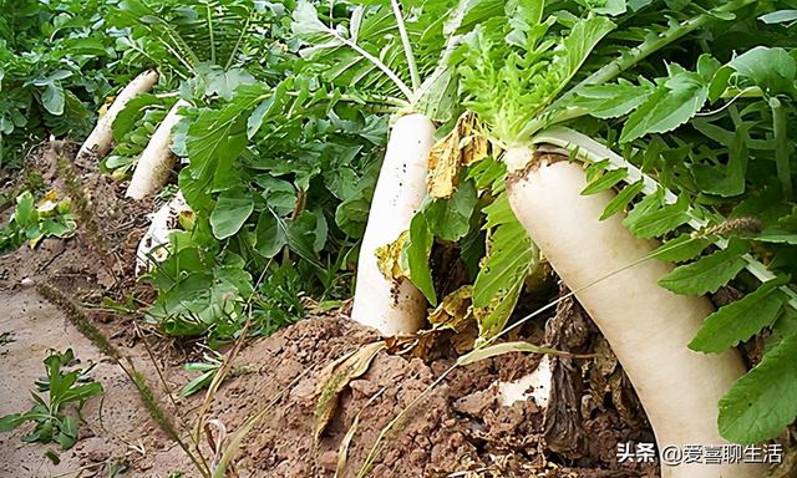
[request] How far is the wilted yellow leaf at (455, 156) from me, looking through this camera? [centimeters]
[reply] Approximately 129 centimeters.
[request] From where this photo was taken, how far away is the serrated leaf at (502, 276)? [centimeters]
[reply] That's 125 centimeters.
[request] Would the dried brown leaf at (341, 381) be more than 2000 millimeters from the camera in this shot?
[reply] no
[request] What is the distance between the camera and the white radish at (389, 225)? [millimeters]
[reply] About 1392 millimeters from the camera.
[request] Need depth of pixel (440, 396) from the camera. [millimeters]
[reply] The camera is 1210 millimeters from pixel (440, 396).
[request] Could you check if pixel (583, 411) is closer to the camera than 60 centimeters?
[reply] no
